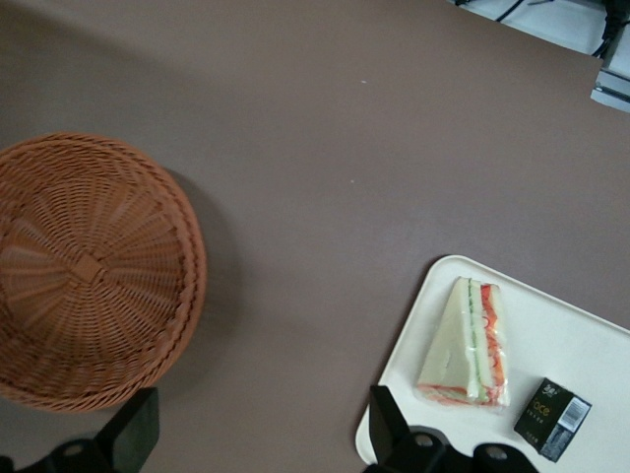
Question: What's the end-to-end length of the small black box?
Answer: approximately 7.1 centimetres

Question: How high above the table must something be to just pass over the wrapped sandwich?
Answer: approximately 10.3 centimetres

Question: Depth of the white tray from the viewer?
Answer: approximately 45.1 centimetres

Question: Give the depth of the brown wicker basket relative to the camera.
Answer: approximately 43.5 centimetres

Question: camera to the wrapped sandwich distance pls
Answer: approximately 37.0 centimetres

